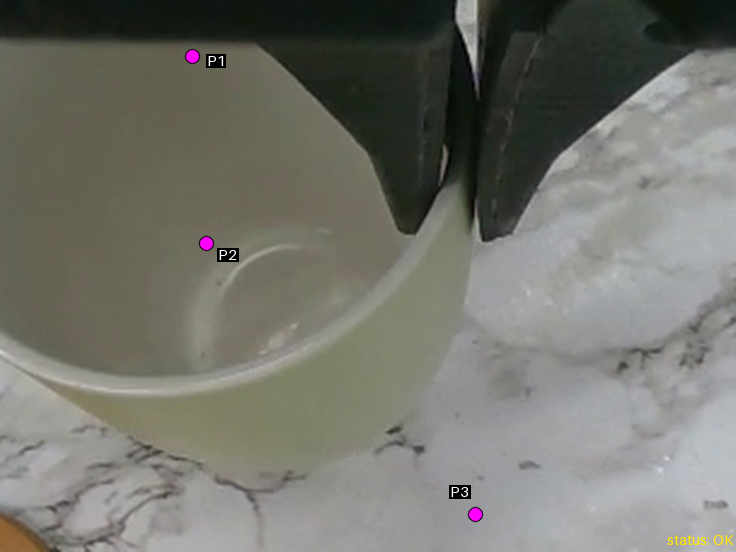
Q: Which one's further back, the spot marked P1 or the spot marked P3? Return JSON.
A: {"answer": "spot marked P3"}
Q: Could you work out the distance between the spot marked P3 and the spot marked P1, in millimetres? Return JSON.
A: {"answer_mm": 160}
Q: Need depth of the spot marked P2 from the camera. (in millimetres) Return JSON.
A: {"answer_mm": 214}
